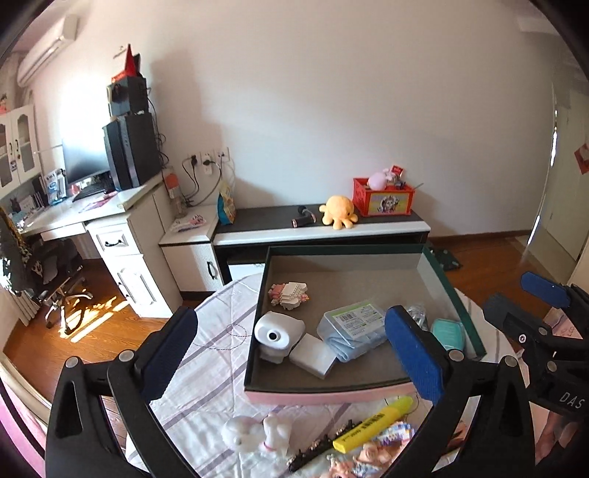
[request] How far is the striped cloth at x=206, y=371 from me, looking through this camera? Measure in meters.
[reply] 0.243 metres
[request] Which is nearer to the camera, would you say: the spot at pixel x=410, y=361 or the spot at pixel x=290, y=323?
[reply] the spot at pixel x=410, y=361
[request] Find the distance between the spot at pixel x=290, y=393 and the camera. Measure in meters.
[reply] 0.184 metres
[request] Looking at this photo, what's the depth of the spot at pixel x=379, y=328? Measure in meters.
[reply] 0.254 metres
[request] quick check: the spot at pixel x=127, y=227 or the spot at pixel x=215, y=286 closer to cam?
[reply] the spot at pixel x=127, y=227
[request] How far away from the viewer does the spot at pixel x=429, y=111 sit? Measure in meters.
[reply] 1.093 metres
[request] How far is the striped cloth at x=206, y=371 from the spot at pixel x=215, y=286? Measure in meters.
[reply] 1.017 metres
